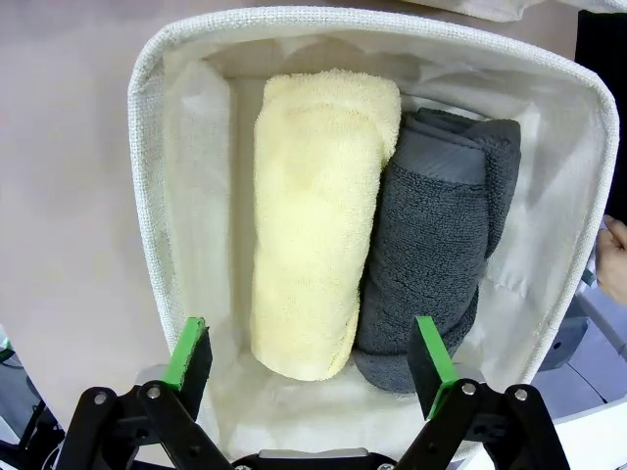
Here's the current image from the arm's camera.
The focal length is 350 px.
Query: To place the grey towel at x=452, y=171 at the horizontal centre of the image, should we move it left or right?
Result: Left
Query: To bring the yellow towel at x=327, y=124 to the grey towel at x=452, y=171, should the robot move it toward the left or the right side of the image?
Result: Right
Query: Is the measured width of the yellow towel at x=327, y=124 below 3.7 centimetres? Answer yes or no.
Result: No
